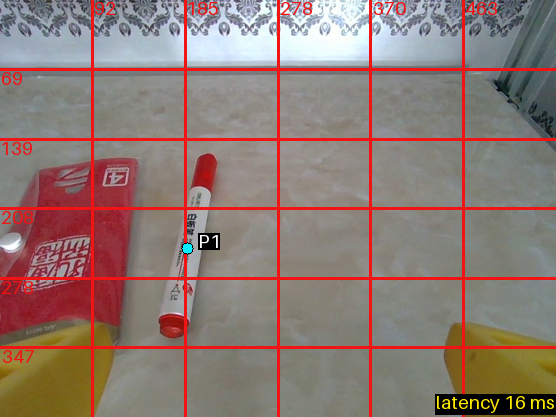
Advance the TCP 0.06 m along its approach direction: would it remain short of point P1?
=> yes
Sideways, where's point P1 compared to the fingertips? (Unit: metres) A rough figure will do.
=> 0.06 left
